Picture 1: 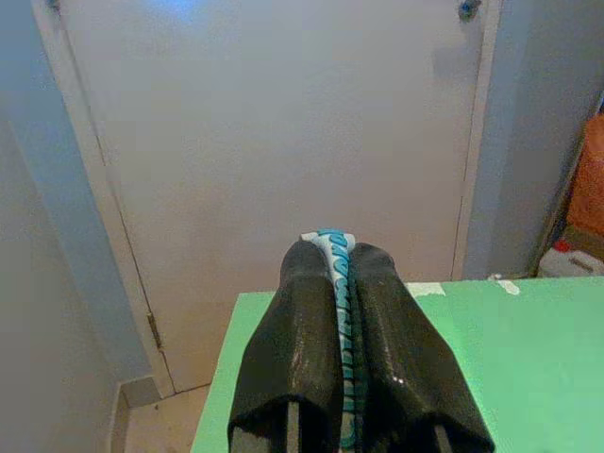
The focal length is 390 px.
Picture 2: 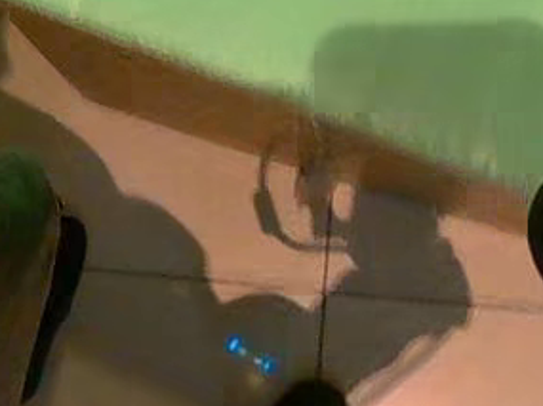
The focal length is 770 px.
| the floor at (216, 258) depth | 66.7 cm. |
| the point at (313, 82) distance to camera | 13.9 cm. |
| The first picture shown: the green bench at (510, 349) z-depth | 38.7 cm. |
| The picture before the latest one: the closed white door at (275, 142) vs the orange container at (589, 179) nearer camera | The closed white door. |
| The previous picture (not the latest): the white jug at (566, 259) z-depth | 97.2 cm. |
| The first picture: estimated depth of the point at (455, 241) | 105.2 cm. |
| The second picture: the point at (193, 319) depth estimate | 67.1 cm. |
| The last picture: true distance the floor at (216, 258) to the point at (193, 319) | 5.6 cm. |
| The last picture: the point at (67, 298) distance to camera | 67.9 cm. |
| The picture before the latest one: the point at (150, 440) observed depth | 91.0 cm. |
